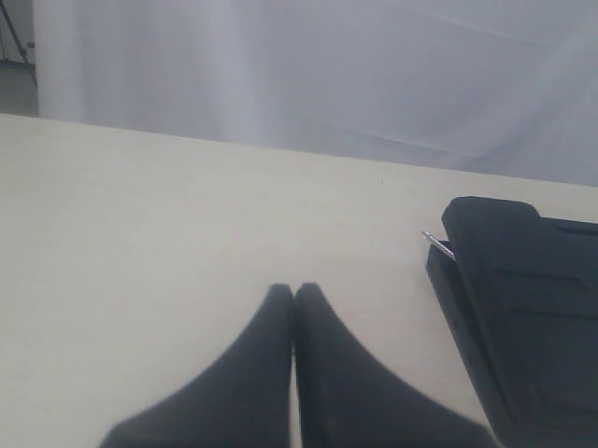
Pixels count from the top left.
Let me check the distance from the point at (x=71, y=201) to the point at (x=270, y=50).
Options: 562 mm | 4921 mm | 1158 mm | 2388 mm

562 mm

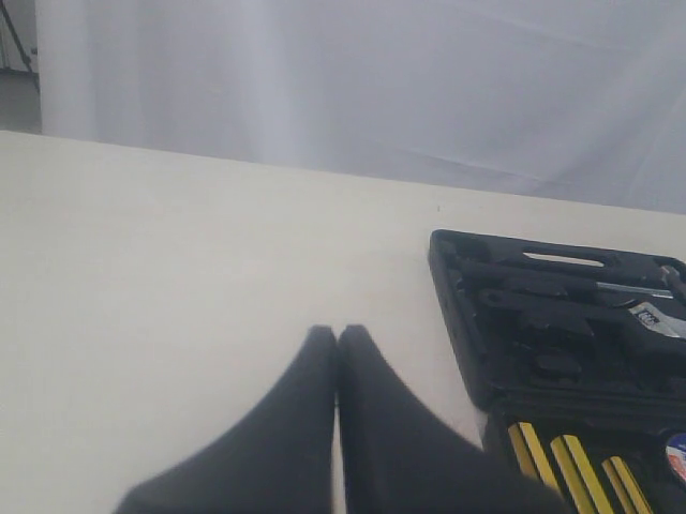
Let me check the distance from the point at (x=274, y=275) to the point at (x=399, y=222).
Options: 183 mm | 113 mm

183 mm

